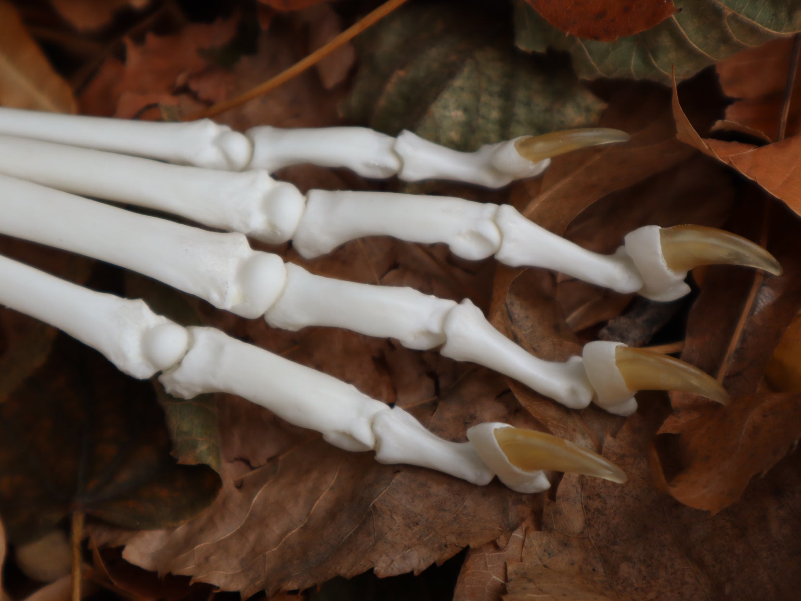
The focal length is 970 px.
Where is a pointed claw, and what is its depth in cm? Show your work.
Location: (553, 454)
Opposite edges: (493, 435), (625, 475)
Size in pixels = sqrt((625 - 493)^2 + (475 - 435)^2) = 138 px
Actual size ≈ 2.1 cm
Depth = focal length * actual size / size in pixels = 970 * 2.1 / 138 = 14.8 cm
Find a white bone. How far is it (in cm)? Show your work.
Location: (396, 221)
Opposite edges: (302, 219), (495, 225)
Size in pixels = sqrt((495 - 302)^2 + (225 - 219)^2) = 193 px
Actual size ≈ 3.2 cm
Depth = focal length * actual size / size in pixels = 970 * 3.2 / 193 = 16.1 cm
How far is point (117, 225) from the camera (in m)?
0.158
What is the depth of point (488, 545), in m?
0.157
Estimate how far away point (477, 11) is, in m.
0.190
